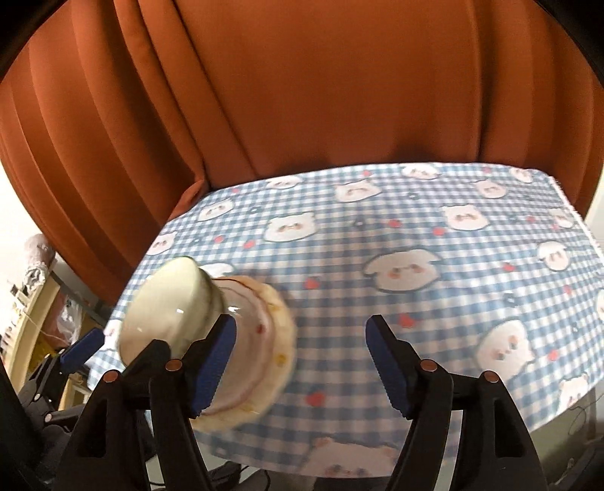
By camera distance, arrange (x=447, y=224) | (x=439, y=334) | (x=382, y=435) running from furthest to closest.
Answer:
(x=447, y=224) > (x=439, y=334) > (x=382, y=435)

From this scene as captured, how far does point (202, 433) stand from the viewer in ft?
0.681

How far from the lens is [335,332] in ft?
0.898

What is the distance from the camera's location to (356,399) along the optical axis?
0.698 feet

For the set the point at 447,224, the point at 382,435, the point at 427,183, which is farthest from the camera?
the point at 427,183

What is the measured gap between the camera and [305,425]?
203 mm

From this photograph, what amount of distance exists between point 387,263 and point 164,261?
444 mm

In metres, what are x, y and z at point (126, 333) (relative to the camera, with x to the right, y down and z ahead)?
(-0.181, 0.077, 0.184)

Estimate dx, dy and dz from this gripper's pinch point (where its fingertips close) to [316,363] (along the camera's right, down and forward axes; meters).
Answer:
(0.018, 0.085, 0.122)

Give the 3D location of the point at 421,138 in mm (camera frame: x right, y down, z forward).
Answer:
(290, -291, 449)

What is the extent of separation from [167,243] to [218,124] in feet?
1.012

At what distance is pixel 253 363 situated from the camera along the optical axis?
0.215m

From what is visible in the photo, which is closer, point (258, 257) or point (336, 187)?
point (258, 257)

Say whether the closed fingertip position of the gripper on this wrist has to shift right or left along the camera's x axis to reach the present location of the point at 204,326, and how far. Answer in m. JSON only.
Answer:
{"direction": "left", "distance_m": 0.080}

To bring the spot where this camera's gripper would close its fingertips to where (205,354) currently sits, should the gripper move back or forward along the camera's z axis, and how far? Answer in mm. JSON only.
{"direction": "back", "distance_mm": 48}

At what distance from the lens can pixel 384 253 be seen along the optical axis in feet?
1.117

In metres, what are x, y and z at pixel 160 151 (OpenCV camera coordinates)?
(-0.409, -0.315, 0.537)

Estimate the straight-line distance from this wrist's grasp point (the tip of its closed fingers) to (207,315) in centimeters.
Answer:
9.4

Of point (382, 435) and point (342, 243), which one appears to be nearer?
point (382, 435)

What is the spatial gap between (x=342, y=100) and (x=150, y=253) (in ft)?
1.868

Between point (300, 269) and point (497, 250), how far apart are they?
13.40 inches

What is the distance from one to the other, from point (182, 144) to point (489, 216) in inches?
27.41

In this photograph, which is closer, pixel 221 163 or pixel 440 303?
pixel 440 303

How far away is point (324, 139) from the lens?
0.493 meters

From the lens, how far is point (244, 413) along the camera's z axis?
0.186 metres

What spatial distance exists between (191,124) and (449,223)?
1.931 feet

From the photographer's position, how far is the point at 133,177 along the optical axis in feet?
1.661
